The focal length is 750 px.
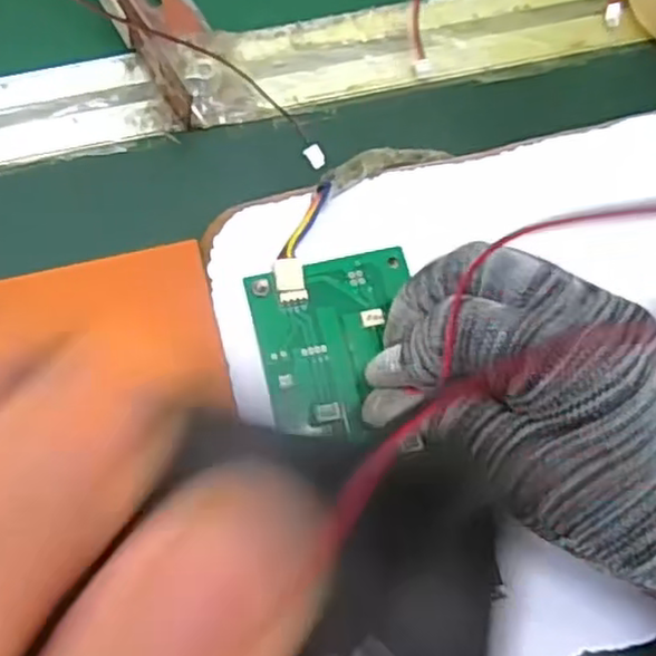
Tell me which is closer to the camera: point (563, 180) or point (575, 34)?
point (563, 180)

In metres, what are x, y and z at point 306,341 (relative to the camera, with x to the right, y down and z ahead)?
(-0.011, 0.005, 0.295)

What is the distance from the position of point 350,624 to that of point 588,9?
0.295m

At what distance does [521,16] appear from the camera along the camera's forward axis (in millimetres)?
371

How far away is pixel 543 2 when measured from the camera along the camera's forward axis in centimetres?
37.4

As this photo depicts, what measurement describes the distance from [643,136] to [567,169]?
0.037 m

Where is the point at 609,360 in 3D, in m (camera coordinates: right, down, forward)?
(0.076, 0.008, 0.232)

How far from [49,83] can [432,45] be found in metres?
0.177

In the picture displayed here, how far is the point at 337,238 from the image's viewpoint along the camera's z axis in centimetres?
30.6

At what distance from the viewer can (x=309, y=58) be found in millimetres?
344

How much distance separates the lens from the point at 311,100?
0.340 m

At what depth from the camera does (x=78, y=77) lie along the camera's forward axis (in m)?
0.320

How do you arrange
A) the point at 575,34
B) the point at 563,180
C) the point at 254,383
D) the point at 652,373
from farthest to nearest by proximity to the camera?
the point at 575,34
the point at 563,180
the point at 254,383
the point at 652,373

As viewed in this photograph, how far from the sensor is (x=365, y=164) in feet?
1.034

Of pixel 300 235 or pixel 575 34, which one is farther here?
pixel 575 34

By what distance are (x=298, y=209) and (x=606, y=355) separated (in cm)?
13.0

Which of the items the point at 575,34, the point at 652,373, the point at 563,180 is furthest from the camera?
the point at 575,34

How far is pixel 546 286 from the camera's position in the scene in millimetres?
255

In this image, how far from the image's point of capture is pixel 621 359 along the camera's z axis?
0.233m

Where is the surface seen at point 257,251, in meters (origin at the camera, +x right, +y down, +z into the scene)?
(-0.030, -0.031, 0.300)

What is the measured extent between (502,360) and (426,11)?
19.9 cm

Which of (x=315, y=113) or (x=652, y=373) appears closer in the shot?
(x=652, y=373)

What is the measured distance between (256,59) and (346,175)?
3.07 inches
